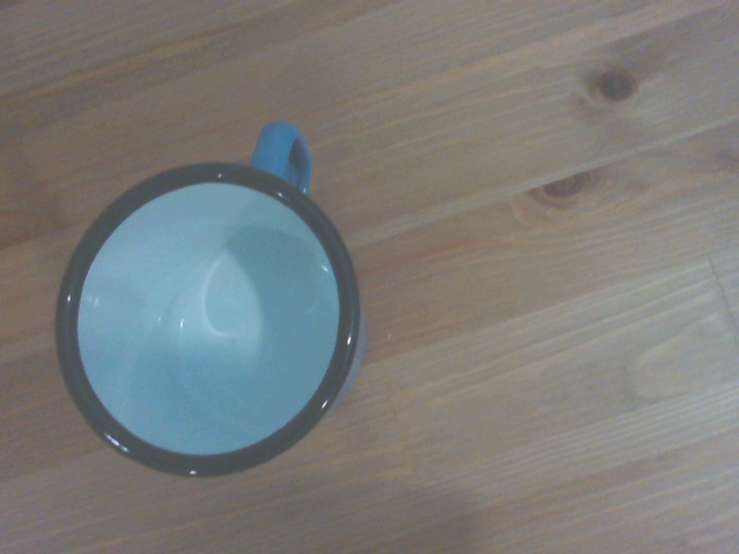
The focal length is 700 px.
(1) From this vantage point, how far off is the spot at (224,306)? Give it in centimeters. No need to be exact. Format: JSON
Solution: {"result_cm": 27}
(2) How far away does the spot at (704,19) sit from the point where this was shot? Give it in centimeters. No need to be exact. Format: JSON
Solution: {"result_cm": 29}
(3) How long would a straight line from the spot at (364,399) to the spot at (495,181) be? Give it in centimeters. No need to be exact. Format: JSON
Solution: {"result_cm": 10}
